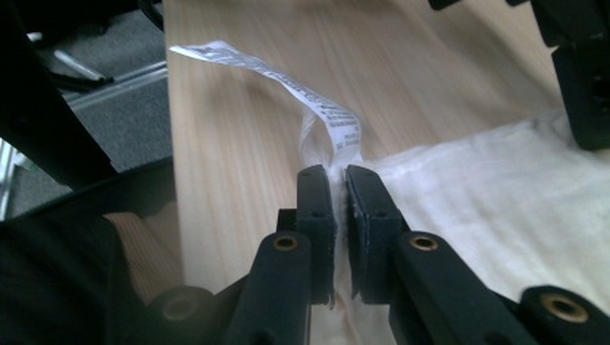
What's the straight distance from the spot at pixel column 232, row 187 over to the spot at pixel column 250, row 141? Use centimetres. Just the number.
2.3
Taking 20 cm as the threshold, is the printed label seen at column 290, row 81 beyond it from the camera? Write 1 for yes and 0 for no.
0
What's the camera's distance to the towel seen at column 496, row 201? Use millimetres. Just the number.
113
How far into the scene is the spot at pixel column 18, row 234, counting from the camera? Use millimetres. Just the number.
210
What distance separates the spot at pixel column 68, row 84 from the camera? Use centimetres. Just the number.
116.3
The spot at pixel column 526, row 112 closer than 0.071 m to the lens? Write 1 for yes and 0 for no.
0
